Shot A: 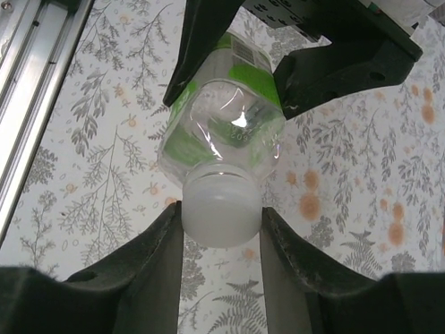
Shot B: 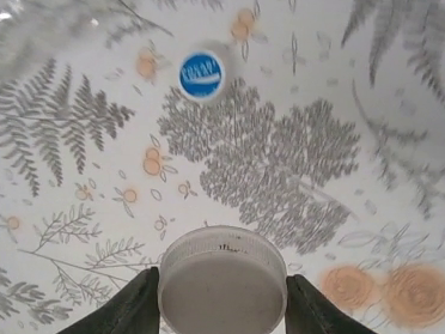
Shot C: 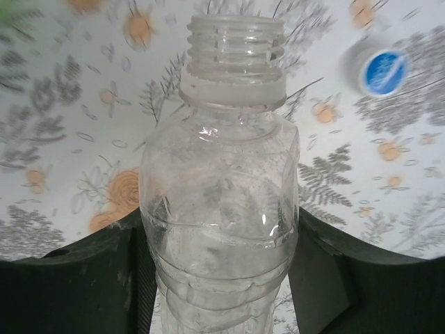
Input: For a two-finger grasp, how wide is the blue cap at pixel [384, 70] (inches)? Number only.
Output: 1.0
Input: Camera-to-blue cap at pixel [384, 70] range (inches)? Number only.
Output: 6.3
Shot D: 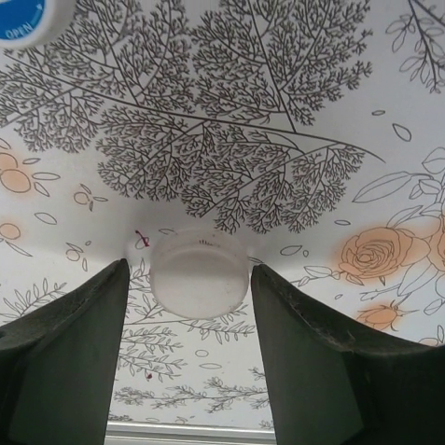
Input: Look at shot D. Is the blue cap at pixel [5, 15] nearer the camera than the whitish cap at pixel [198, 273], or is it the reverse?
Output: blue cap
